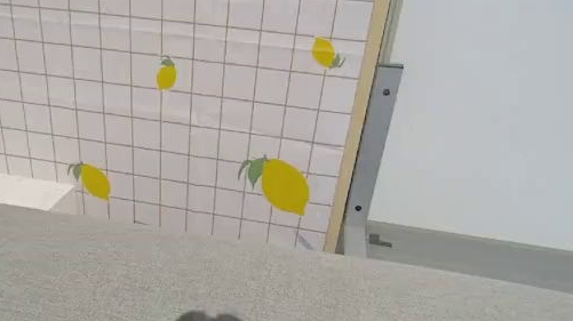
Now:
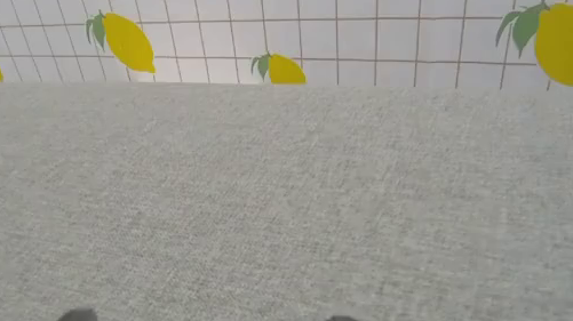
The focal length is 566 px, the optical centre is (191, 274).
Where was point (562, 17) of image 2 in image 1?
[276, 167]
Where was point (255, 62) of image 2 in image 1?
[71, 167]
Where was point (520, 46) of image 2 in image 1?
[253, 182]
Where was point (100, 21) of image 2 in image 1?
out of view
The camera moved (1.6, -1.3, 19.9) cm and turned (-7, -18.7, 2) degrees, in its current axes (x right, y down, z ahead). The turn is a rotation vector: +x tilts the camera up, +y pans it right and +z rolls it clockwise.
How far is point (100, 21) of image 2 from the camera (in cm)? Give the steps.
Same point in image 1: out of view, so can't triangulate
Estimated depth ≈ 86.5 cm
